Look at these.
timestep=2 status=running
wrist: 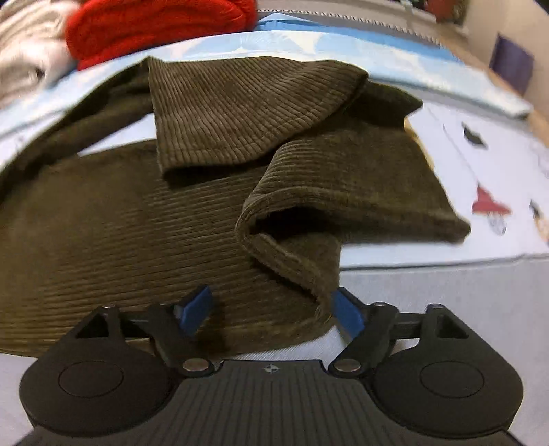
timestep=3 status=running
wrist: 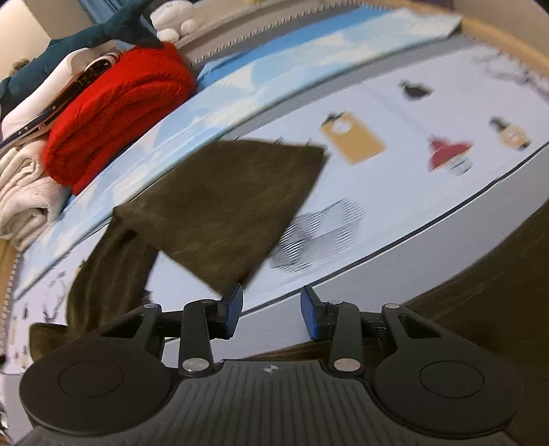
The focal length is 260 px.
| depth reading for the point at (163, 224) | 367 mm. |
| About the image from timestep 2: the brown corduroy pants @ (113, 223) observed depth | 200 mm. |
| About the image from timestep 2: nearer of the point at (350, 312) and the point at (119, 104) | The point at (350, 312). |
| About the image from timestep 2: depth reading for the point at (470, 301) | 172 mm. |
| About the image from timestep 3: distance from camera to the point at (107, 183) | 610 mm. |
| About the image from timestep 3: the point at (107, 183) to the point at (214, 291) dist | 545 mm. |
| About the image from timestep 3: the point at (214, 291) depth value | 298 mm. |
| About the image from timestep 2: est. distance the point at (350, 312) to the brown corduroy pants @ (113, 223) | 205 mm. |
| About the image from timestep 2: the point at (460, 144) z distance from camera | 287 mm. |
